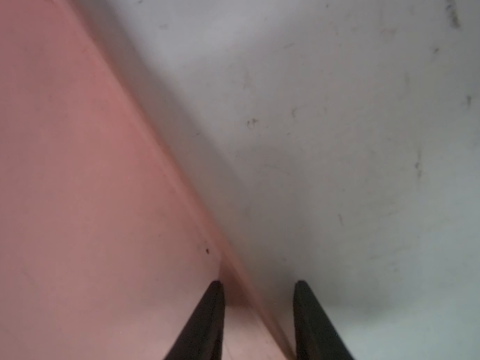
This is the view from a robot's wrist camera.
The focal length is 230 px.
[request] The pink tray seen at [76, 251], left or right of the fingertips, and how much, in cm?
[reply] left by 7.4
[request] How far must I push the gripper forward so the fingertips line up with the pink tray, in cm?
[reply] 0.6
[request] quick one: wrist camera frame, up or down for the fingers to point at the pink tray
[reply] up
